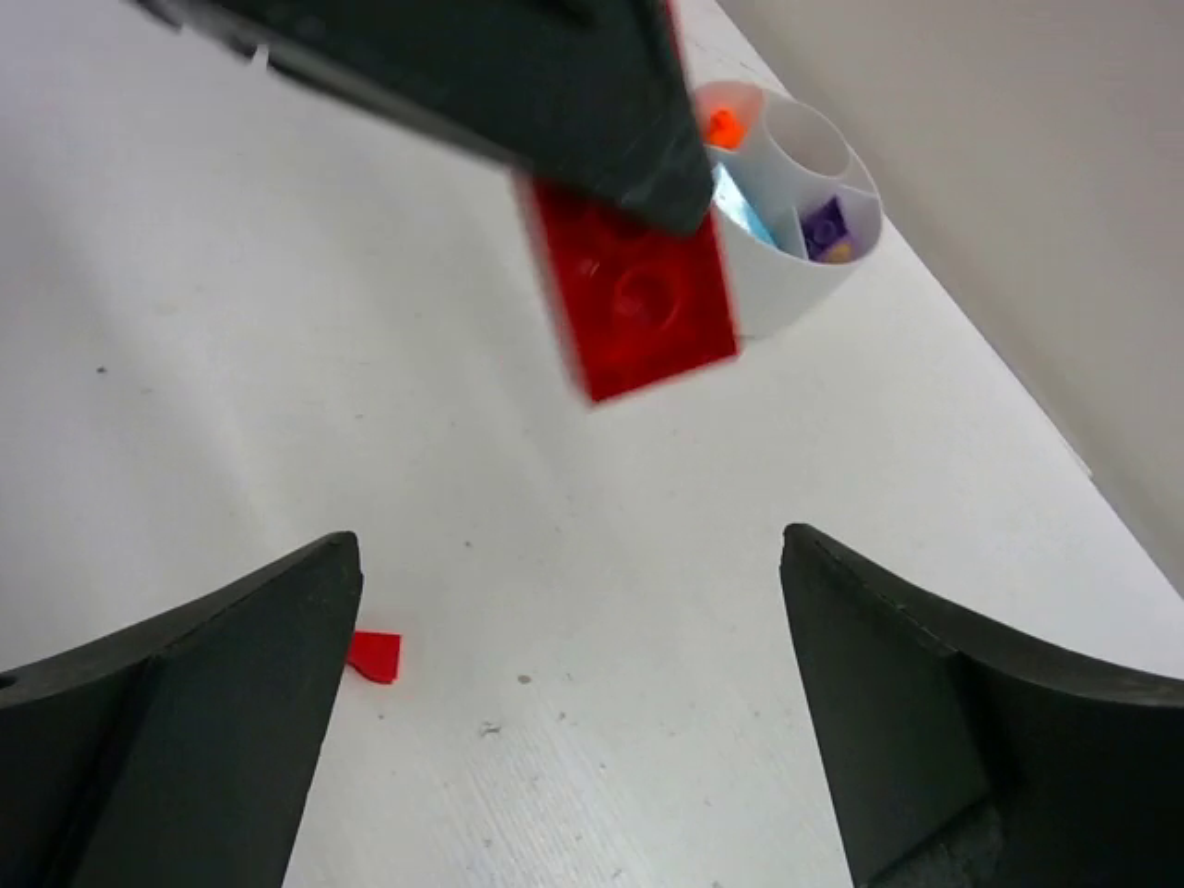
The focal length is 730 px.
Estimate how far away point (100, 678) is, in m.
0.08
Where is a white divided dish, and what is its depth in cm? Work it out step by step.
Location: (800, 184)
Endpoints: (773, 93), (817, 304)
Size in the image = √((817 - 773)² + (304 - 93)²) = 216 px
Actual size ≈ 12.6 cm
Depth = focal length × actual size / size in the image = 730 × 12.6 / 216 = 42.6 cm
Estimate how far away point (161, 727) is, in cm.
8.1
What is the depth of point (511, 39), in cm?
10.4
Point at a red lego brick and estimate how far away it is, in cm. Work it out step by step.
Location: (642, 313)
Endpoints: (553, 295), (716, 247)
Size in the image = √((716 - 553)² + (295 - 247)²) = 170 px
Actual size ≈ 3.0 cm
Depth = focal length × actual size / size in the image = 730 × 3.0 / 170 = 12.9 cm
